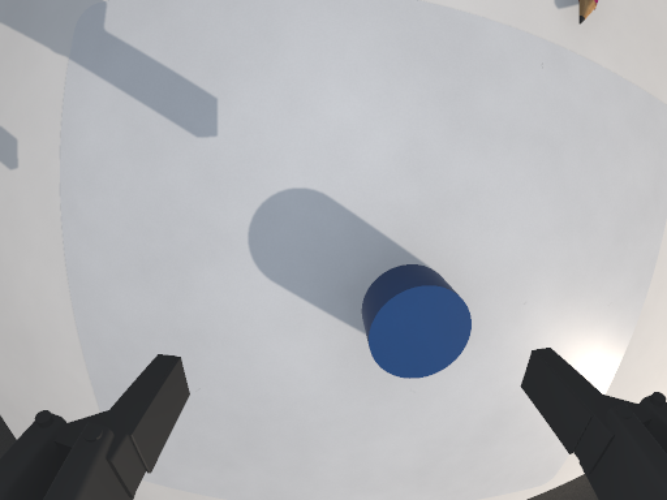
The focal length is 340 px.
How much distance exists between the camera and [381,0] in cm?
10.7

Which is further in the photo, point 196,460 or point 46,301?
point 196,460

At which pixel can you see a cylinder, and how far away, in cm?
(414, 322), 11.7 cm

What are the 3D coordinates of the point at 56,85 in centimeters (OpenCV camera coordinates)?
(-12.9, -7.7, 10.8)

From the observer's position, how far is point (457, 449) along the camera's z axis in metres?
0.170

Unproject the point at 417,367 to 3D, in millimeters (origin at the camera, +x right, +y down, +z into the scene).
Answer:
(32, 45, 123)

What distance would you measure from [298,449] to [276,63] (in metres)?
0.187

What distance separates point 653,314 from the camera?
6.02 inches

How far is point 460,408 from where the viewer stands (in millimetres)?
160

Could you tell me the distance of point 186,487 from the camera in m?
0.176

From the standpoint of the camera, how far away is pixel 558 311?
0.146 m

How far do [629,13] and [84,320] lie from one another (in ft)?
1.108

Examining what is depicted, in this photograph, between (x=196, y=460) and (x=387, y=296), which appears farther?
(x=196, y=460)

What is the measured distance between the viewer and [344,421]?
0.520 ft

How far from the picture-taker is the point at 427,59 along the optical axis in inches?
4.49

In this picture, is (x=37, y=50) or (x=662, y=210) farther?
(x=662, y=210)

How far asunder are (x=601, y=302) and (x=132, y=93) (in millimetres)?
252

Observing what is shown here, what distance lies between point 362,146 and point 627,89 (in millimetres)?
148
